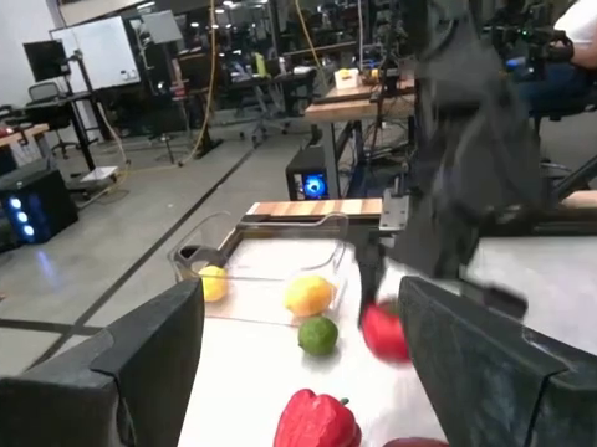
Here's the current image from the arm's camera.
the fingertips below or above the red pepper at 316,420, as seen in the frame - above
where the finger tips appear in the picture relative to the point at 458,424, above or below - above
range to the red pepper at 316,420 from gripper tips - 11.9 inches
